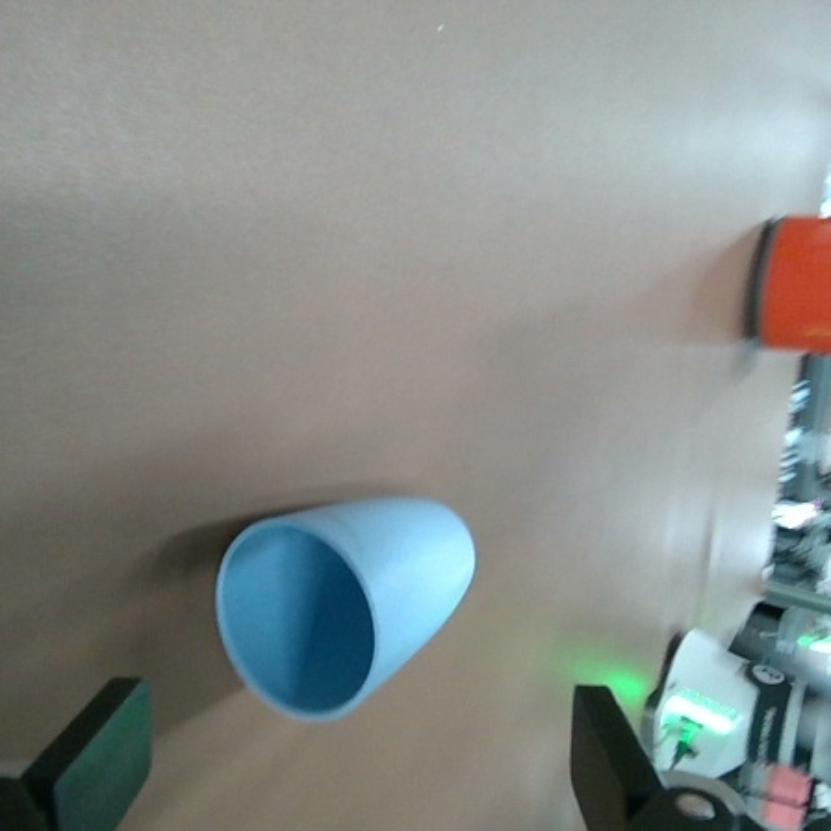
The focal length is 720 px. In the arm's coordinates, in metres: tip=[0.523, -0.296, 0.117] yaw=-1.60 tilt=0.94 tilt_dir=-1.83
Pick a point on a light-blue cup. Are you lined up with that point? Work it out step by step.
Light-blue cup: at (332, 594)
Going straight down, the gripper lands at: (70, 584)
Gap right in the picture ~ 0.115 m
Gap up in the picture ~ -0.049 m
Picture right, in the arm's axes = (cos(yaw), sin(yaw)) = (cos(-1.60), sin(-1.60)) = (-0.029, -1.000)
Picture up, in the arm's axes = (-sin(yaw), cos(yaw)) = (1.000, -0.029)
Move = gap right * picture right + gap up * picture up = 0.115 * (-0.029, -1.000) + (-0.049) * (1.000, -0.029) = (-0.052, -0.114) m
New position = tip + move = (0.523, -0.296) + (-0.052, -0.114) = (0.471, -0.410) m
Length of the move = sqrt((-0.052)**2 + (-0.114)**2) = 0.125 m
Lined up (within 0.02 m)? 0.125 >= 0.02, so no
